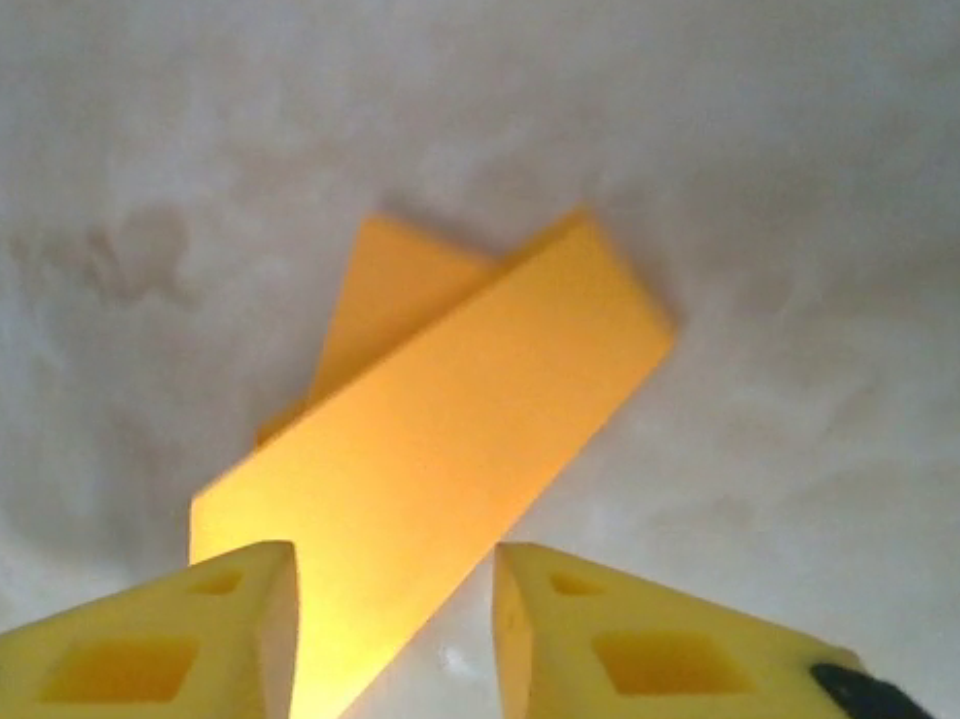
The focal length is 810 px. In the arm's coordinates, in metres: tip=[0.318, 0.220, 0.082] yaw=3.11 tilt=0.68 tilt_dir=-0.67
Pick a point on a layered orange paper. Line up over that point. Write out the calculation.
Layered orange paper: at (468, 375)
Going straight down, the gripper lands at: (604, 439)
Error right in the image: about -0.022 m
Error up in the image: about 0.012 m
Image right, in the arm's axes = (cos(yaw), sin(yaw)) = (cos(3.11), sin(3.11)) = (-1.000, 0.032)
Image up, in the arm's axes = (-sin(yaw), cos(yaw)) = (-0.032, -1.000)
Move = error right * image right + error up * image up = -0.022 * (-1.000, 0.032) + 0.012 * (-0.032, -1.000) = (0.022, -0.013) m
New position = tip + move = (0.318, 0.220) + (0.022, -0.013) = (0.340, 0.207) m
Distance to move = sqrt(0.022^2 + (-0.013)^2) = 0.026 m
Already lined up (within 0.02 m)? 0.026 >= 0.02, so no
